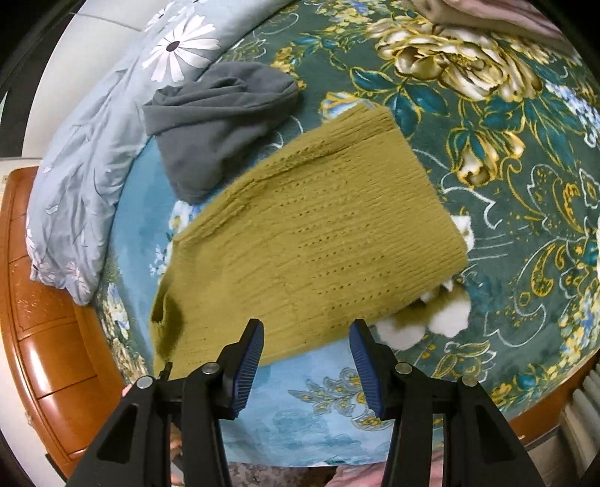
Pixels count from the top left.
**Now determine: pixel (485, 295) or pixel (232, 174), which is farther from the camera?**
Pixel (232, 174)

**Can the camera see the crumpled grey garment right now? Write 1 for yes and 0 for no.**
1

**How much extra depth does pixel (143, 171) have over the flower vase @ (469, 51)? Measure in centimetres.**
I don't see any flower vase in this image.

**Checking: how far is pixel (430, 193) from pixel (325, 244)? Measure in centimetres.**
11.7 centimeters

